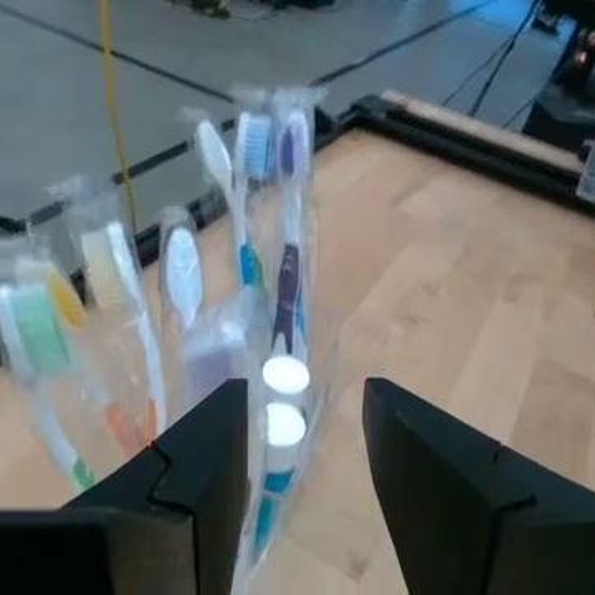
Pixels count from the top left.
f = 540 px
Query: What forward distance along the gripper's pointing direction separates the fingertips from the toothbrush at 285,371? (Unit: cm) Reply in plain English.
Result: For the fingertips to be even with the toothbrush at 285,371, the arm must advance 12.5 cm.
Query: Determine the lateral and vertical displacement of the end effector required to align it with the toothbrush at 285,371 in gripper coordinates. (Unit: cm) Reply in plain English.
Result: In the gripper frame, pointing the fingers straight at the toothbrush at 285,371 calls for a shift of 0.4 cm to the right and 5.9 cm down.
